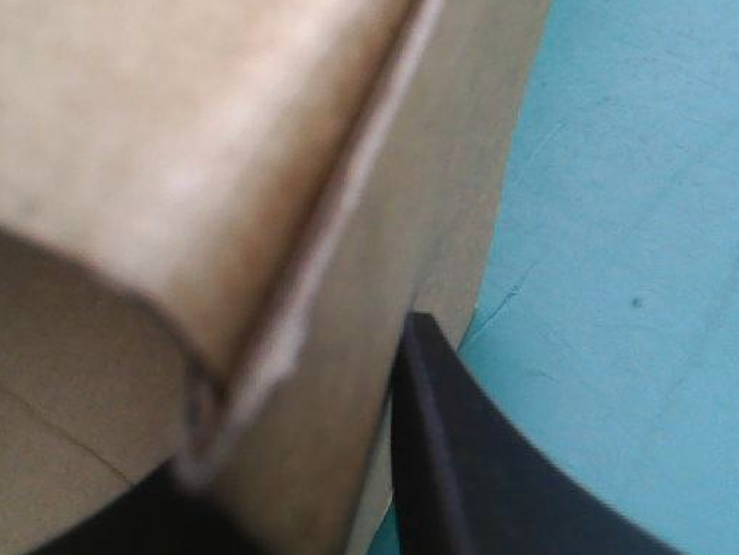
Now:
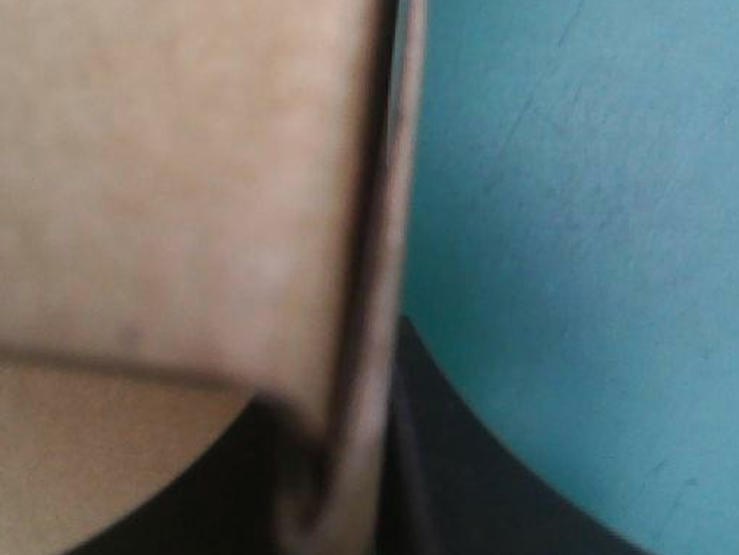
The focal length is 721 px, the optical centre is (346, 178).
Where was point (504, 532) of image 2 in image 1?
on the gripper
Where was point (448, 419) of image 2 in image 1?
on the gripper
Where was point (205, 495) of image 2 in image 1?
on the gripper
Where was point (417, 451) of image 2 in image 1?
on the gripper
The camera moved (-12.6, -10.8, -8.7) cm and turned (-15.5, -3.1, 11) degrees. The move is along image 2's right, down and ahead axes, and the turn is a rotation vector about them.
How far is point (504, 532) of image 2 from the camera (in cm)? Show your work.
Same point in image 1: it moves with the camera, so can't triangulate
Depth ≈ 6.4 cm
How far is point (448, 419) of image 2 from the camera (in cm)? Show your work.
Same point in image 1: it moves with the camera, so can't triangulate
Depth ≈ 8.7 cm
